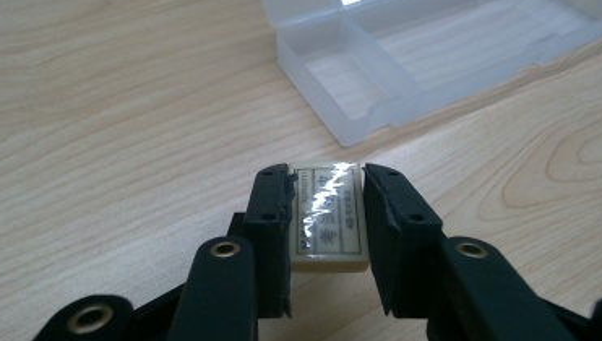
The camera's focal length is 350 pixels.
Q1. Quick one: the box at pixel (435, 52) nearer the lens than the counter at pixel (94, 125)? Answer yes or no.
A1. no

